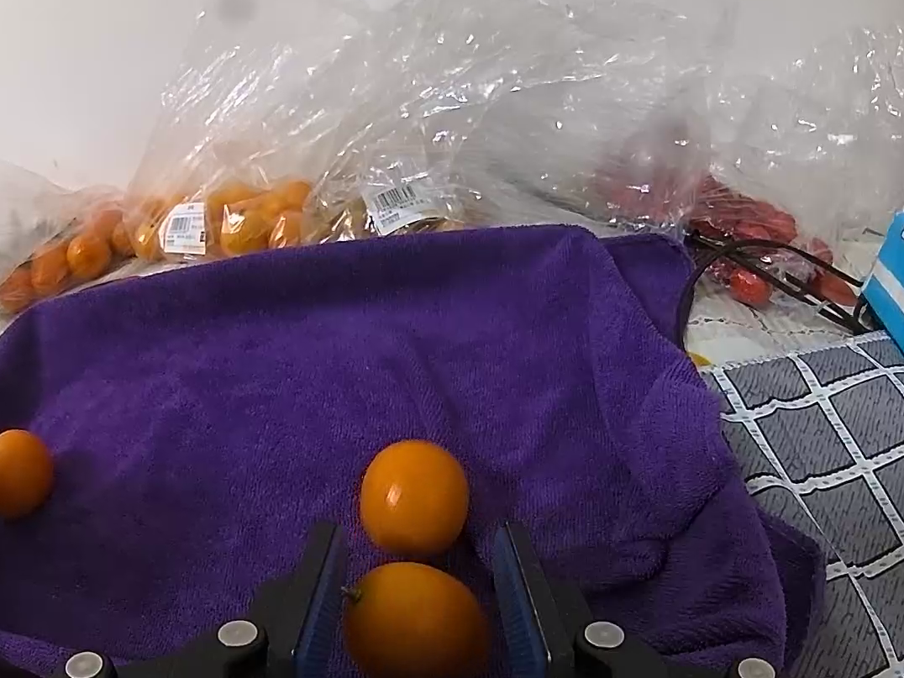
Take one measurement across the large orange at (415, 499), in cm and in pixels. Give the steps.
True size ≈ 3.0 cm
Opposite edges: (360, 499), (467, 499)
Size in pixels = 467 - 360 = 107 px
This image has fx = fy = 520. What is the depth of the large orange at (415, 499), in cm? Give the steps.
Depth = focal length * true size / size in pixels = 520 * 3.0 / 107 = 14.6 cm
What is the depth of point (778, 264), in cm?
22.6
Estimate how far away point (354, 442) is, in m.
0.18
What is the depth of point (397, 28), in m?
0.27
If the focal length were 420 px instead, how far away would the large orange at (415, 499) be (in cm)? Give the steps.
Depth = focal length * true size / size in pixels = 420 * 3.0 / 107 = 11.8 cm
